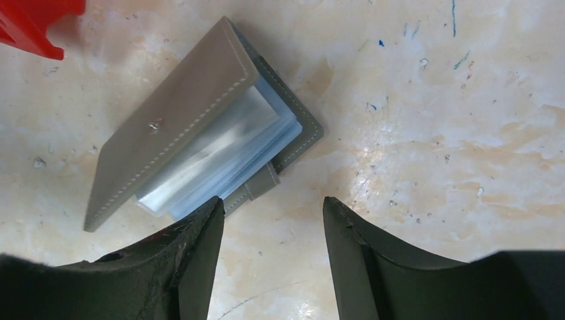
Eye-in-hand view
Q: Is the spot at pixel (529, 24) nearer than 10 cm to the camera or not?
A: no
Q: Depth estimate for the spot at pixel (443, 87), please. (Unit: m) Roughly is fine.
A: 0.16
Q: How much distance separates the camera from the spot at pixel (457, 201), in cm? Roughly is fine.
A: 17
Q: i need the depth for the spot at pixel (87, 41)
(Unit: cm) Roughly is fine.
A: 17
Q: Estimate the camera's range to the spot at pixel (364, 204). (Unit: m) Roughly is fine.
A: 0.18
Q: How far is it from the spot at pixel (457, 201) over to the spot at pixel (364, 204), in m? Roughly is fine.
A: 0.06
